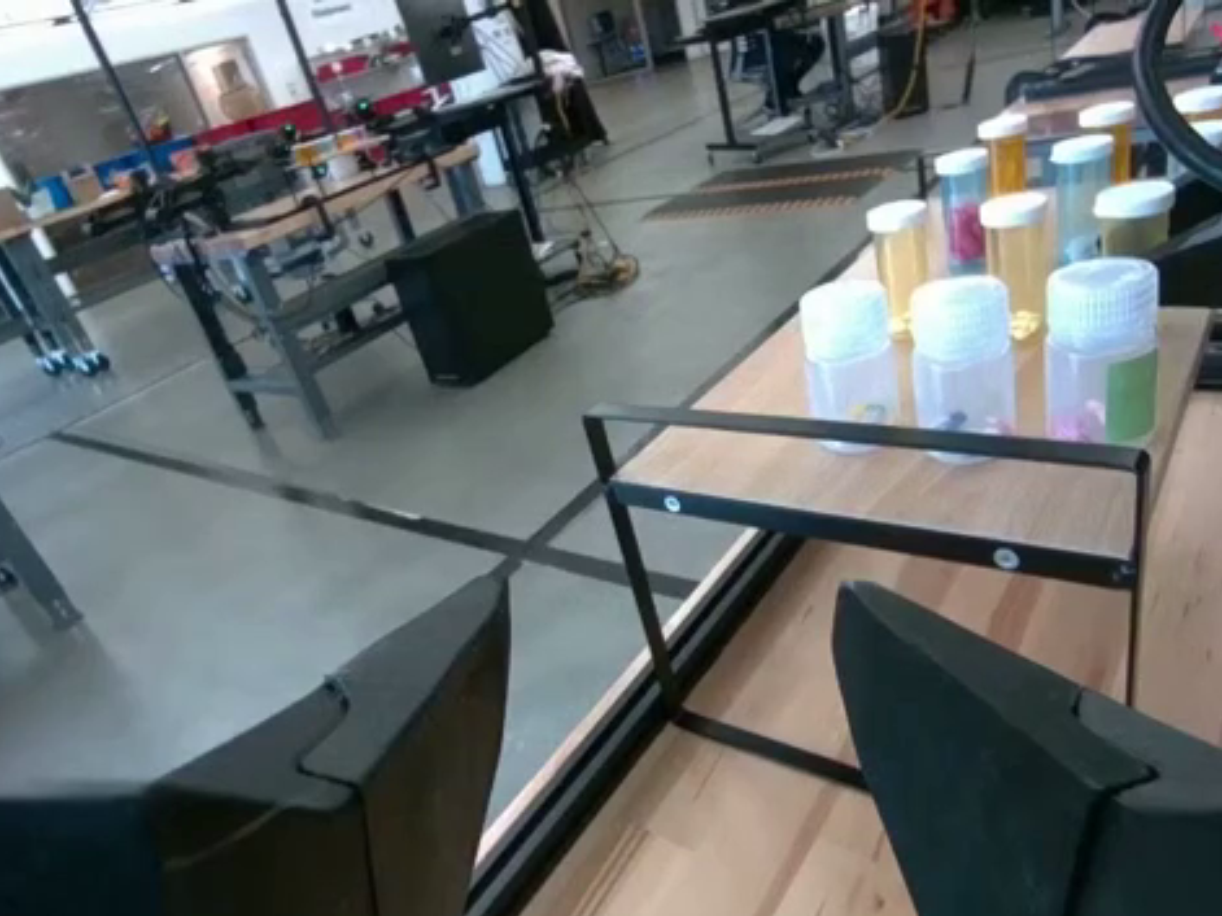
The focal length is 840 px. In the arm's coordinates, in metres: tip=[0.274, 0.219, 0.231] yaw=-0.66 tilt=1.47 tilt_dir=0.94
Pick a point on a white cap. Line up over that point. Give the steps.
White cap: at (961, 307)
Where the gripper would land: below the picture
Gap right in the picture: about 0.100 m
Gap up in the picture: about 0.189 m
Picture right, in the arm's axes = (cos(yaw), sin(yaw)) = (cos(-0.66), sin(-0.66)) = (0.790, -0.613)
Picture up, in the arm's axes = (-sin(yaw), cos(yaw)) = (0.613, 0.790)
Move = gap right * picture right + gap up * picture up = 0.100 * (0.790, -0.613) + 0.189 * (0.613, 0.790) = (0.195, 0.088) m
Target = tip + move = (0.274, 0.219) + (0.195, 0.088) = (0.469, 0.307) m
Length of the move = sqrt(0.195^2 + 0.088^2) = 0.214 m
Lined up before the move (within 0.02 m)? 0.214 >= 0.02, so no
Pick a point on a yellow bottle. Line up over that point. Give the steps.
Yellow bottle: at (1013, 216)
Where the gripper would land: below the picture
Gap right in the picture: about 0.153 m
Gap up in the picture: about 0.272 m
Picture right, in the arm's axes = (cos(yaw), sin(yaw)) = (cos(-0.66), sin(-0.66)) = (0.790, -0.613)
Picture up, in the arm's axes = (-sin(yaw), cos(yaw)) = (0.613, 0.790)
Move = gap right * picture right + gap up * picture up = 0.153 * (0.790, -0.613) + 0.272 * (0.613, 0.790) = (0.288, 0.121) m
Target = tip + move = (0.274, 0.219) + (0.288, 0.121) = (0.562, 0.340) m
Length of the move = sqrt(0.288^2 + 0.121^2) = 0.312 m
Lined up before the move (within 0.02 m)? 0.312 >= 0.02, so no
